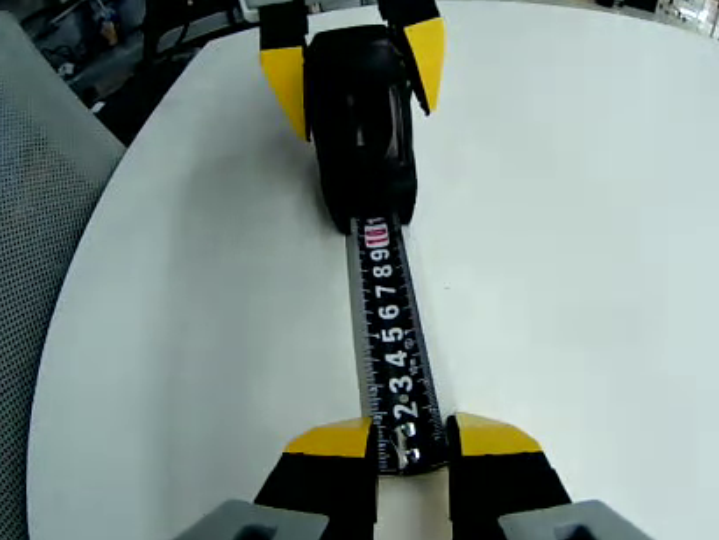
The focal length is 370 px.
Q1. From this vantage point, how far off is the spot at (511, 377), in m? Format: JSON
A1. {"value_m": 0.134}

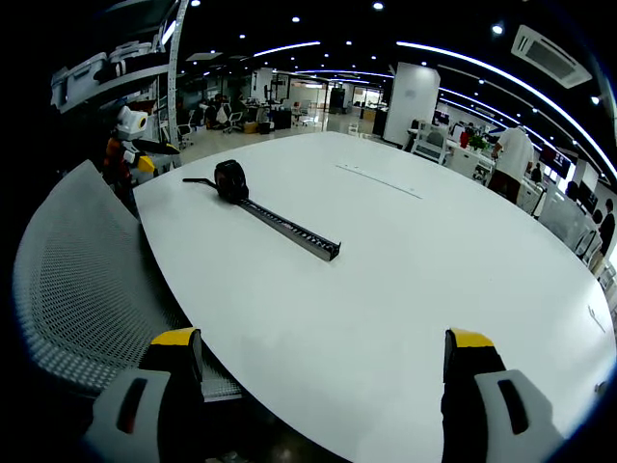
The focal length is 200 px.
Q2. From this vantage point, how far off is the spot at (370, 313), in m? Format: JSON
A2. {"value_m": 0.244}

